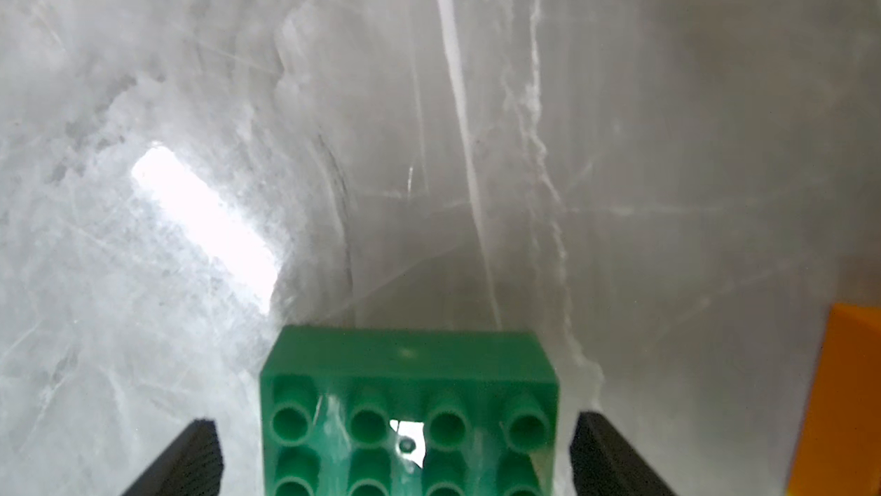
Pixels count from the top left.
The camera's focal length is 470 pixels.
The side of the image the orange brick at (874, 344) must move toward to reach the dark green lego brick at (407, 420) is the left.
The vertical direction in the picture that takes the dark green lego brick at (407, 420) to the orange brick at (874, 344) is up.
